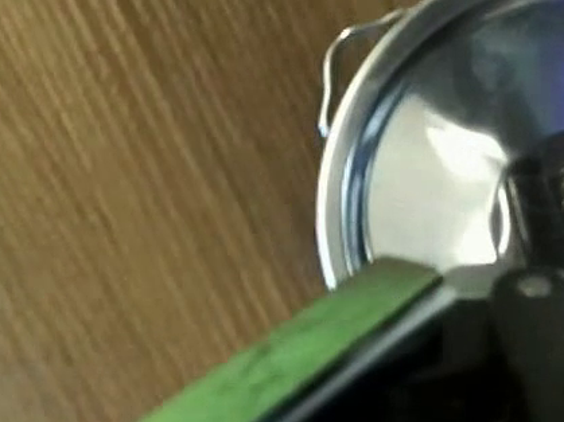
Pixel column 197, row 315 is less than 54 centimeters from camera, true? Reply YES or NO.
YES
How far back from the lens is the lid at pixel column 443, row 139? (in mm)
About 187 millimeters from the camera.
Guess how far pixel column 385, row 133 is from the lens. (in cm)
About 19.0 centimeters.
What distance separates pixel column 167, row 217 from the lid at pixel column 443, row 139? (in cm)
Around 9.1 centimeters.
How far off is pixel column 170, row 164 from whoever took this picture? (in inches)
Roughly 9.9 inches from the viewpoint.
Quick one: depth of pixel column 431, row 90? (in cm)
That's 18.6 centimeters.
